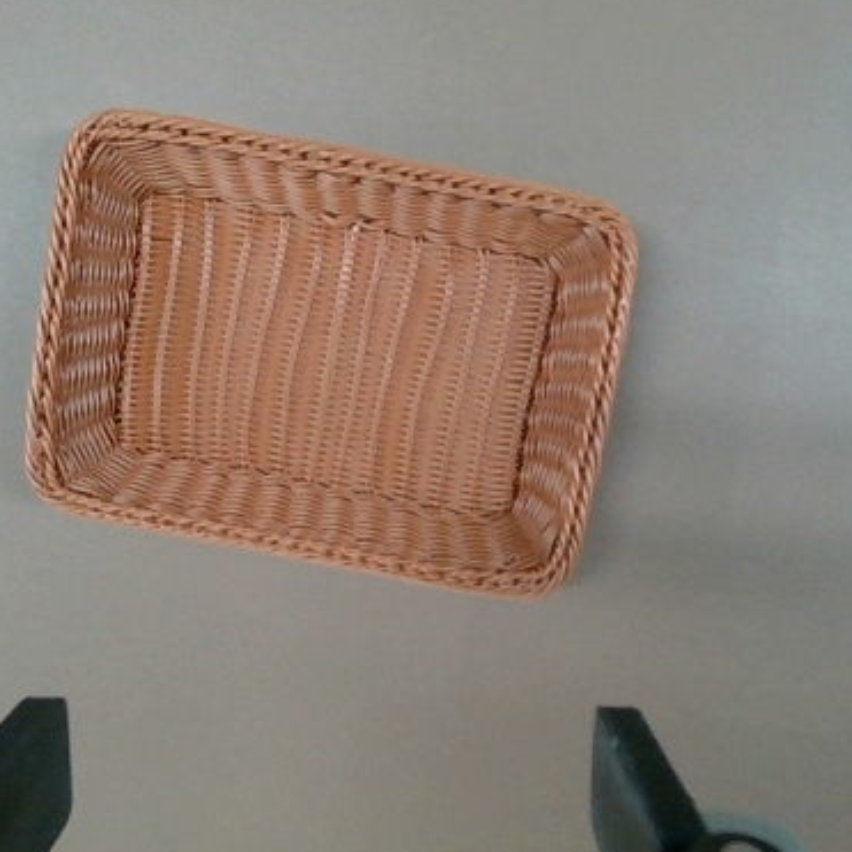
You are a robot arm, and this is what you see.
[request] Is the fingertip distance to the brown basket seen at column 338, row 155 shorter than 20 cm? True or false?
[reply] false
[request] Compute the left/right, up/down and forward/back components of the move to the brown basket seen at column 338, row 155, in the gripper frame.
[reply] left by 1.9 cm, then up by 18.5 cm, then forward by 37.5 cm
